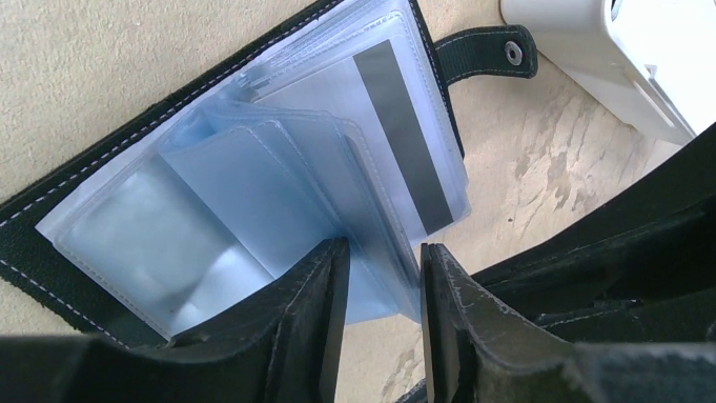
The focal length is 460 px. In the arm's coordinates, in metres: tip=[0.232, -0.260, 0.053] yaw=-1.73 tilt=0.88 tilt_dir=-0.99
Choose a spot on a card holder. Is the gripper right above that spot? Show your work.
Card holder: pixel (2, 240)
Spot straight below the gripper: (384, 249)
Offset right in the image ~ -0.091 m
Offset up in the image ~ 0.018 m
Image right, in the arm's axes = (cos(yaw), sin(yaw)) = (cos(-1.73), sin(-1.73)) = (-0.159, -0.987)
Image up, in the arm's axes = (-sin(yaw), cos(yaw)) = (0.987, -0.159)
Move = offset right * image right + offset up * image up = -0.091 * (-0.159, -0.987) + 0.018 * (0.987, -0.159) = (0.032, 0.087) m
Goal = tip + move = (0.232, -0.260) + (0.032, 0.087) = (0.264, -0.173) m
Length of the move = sqrt(0.032**2 + 0.087**2) = 0.093 m
Lined up (within 0.02 m)? 0.093 >= 0.02, so no
